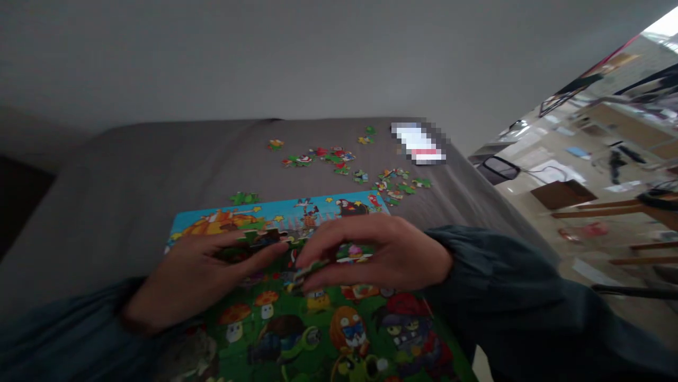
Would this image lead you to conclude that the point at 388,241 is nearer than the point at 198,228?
Yes

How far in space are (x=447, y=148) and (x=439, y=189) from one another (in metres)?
0.167

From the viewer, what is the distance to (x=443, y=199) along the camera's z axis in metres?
0.315

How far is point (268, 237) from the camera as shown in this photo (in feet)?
0.522

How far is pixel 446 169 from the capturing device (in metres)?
0.363

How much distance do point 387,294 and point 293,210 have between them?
18.9 centimetres

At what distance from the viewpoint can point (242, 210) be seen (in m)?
0.247

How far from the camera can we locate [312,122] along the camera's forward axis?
0.395 meters

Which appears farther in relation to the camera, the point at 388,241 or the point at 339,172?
the point at 339,172

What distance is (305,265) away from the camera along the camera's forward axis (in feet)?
0.359

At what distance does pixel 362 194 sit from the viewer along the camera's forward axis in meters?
0.294

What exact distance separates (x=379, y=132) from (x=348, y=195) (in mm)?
238

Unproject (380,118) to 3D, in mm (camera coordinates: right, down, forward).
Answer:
(94, -250, 435)

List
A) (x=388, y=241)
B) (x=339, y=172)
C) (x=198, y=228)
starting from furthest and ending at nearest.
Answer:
(x=339, y=172) > (x=198, y=228) > (x=388, y=241)

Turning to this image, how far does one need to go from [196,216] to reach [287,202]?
0.121 meters

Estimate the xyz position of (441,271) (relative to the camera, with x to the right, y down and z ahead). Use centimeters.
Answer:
(7.3, 7.9, 12.7)

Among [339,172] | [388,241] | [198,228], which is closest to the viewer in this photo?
[388,241]

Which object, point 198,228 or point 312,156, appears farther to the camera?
point 312,156

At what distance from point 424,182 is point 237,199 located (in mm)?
332

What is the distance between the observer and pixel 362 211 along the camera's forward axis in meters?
0.273

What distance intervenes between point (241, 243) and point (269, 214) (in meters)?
0.097

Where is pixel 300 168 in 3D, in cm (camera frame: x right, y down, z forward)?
(-7.9, -5.8, 30.8)

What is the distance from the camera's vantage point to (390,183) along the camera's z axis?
0.318 m
